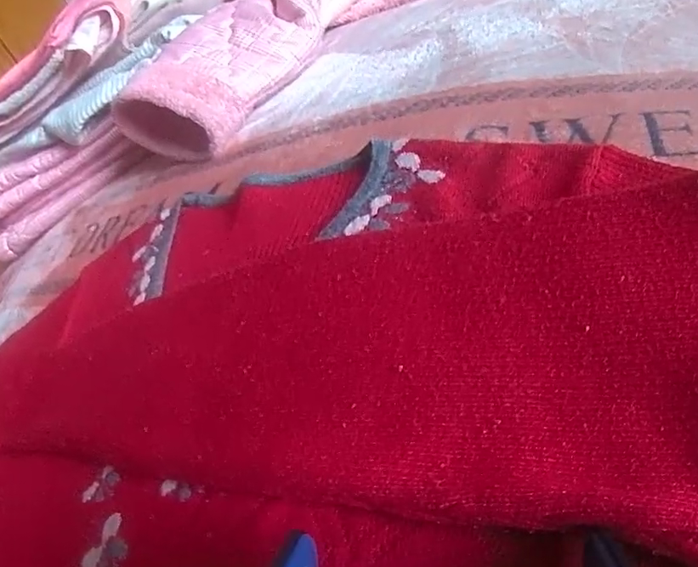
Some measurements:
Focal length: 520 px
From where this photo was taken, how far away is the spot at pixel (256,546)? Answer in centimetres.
Looks like 15 cm.
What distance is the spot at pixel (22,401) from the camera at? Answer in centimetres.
The camera is 31 cm from the spot at pixel (22,401).
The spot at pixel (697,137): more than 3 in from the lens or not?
Yes
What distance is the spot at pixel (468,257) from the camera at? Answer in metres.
The camera is 0.18 m from the spot at pixel (468,257).
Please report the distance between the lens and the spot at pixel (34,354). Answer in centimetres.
Its depth is about 35 cm.
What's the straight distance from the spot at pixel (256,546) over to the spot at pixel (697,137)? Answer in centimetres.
About 24 cm.
